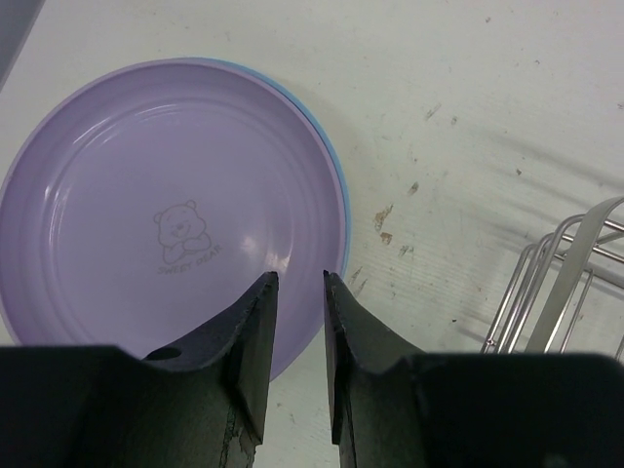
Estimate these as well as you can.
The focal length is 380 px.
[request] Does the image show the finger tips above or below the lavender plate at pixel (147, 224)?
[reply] below
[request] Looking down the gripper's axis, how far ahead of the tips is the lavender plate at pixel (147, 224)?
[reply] 8 cm
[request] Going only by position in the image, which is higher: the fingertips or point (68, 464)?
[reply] the fingertips
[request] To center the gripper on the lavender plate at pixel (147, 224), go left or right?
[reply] left
